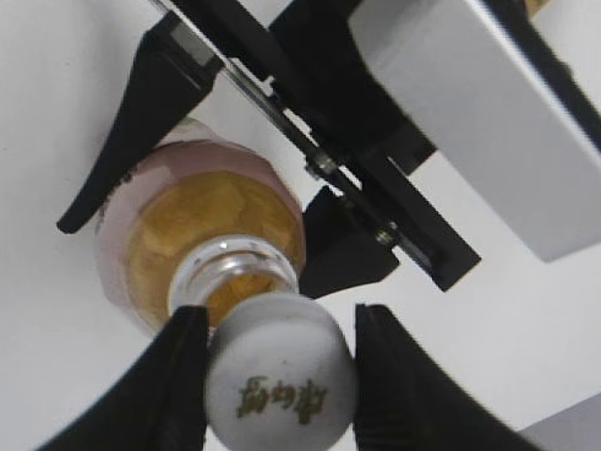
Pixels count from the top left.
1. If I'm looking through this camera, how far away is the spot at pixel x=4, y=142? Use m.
Roughly 0.283 m
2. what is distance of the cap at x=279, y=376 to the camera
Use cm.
Roughly 10.2 cm
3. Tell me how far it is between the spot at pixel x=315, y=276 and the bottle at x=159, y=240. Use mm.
Roughly 69 mm
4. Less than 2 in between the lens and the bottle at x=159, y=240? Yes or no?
No
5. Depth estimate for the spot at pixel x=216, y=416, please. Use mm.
Roughly 102 mm
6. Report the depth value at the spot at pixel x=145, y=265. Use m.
Roughly 0.150 m
